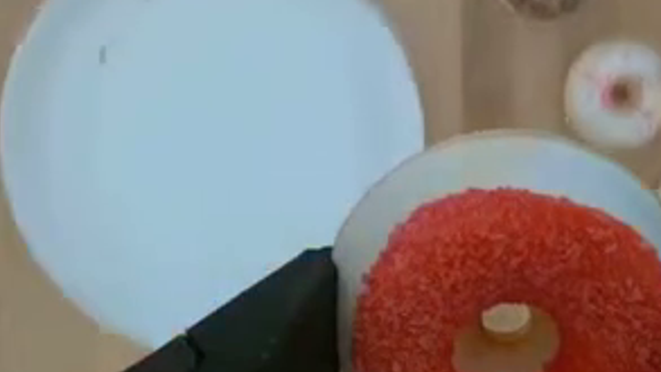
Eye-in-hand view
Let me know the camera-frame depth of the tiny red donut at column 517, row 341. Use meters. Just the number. 0.090
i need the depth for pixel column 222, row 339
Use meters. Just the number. 0.077
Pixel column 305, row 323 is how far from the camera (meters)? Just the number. 0.085
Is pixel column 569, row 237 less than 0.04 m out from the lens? no
